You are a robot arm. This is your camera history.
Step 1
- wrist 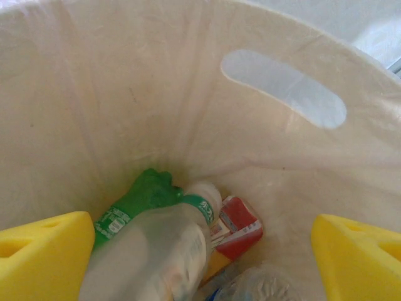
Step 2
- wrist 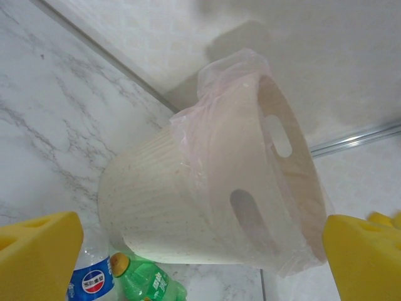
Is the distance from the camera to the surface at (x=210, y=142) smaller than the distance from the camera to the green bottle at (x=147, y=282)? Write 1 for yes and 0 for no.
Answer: 1
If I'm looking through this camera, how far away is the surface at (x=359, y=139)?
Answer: About 32.3 inches.
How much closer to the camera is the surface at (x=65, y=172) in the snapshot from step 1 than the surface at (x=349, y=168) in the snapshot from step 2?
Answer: 25.3 inches.
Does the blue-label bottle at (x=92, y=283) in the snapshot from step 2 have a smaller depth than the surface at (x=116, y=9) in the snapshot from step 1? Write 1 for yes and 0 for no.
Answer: 0
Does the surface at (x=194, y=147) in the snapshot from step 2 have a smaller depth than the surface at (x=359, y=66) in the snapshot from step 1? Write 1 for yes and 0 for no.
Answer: 0
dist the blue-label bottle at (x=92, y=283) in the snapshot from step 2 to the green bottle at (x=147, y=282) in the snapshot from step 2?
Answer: About 3.7 inches.
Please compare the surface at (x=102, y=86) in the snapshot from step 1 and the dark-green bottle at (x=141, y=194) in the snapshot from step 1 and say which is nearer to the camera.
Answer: The surface at (x=102, y=86) in the snapshot from step 1.
